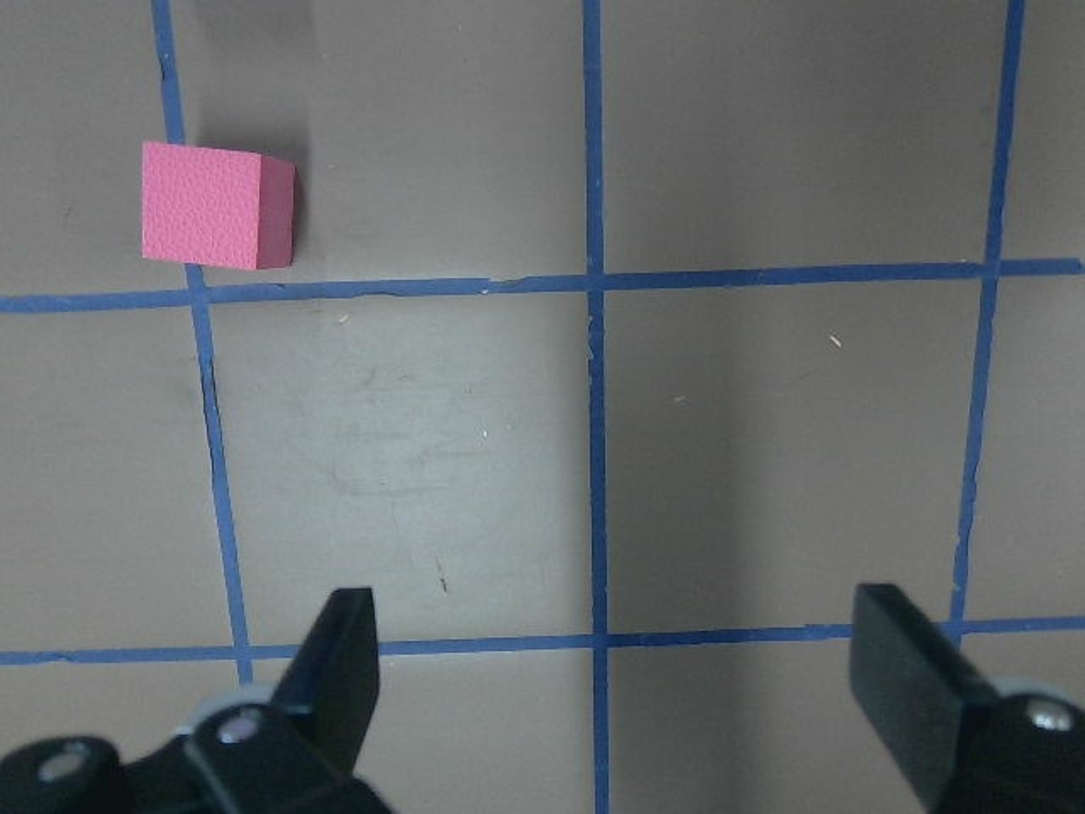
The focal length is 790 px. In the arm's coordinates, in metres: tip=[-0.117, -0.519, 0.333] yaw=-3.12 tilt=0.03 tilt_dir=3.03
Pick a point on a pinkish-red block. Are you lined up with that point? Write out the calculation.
Pinkish-red block: pixel (216, 204)
Going straight down, the gripper lands at: (569, 352)
Error right in the image ≈ -0.184 m
Error up in the image ≈ 0.091 m
Image right, in the arm's axes = (cos(yaw), sin(yaw)) = (cos(-3.12), sin(-3.12)) = (-1.000, -0.022)
Image up, in the arm's axes = (-sin(yaw), cos(yaw)) = (0.022, -1.000)
Move = error right · image right + error up · image up = -0.184 · (-1.000, -0.022) + 0.091 · (0.022, -1.000) = (0.186, -0.087) m
Goal = tip + move = (-0.117, -0.519) + (0.186, -0.087) = (0.069, -0.606) m
Distance to move = √(0.186² + (-0.087)²) = 0.205 m
Lined up (within 0.02 m)? 0.205 ≥ 0.02, so no
